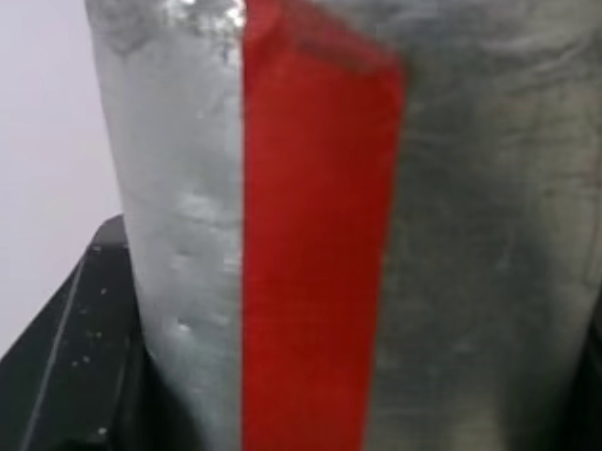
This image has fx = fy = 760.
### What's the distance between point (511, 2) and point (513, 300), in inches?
0.9 in.

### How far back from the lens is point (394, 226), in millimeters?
55 mm.

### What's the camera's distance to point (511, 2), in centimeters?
5.4 cm.

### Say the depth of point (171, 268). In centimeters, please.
6.0 cm.

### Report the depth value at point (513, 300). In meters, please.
0.059 m.

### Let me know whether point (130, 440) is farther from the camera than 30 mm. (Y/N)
Y.

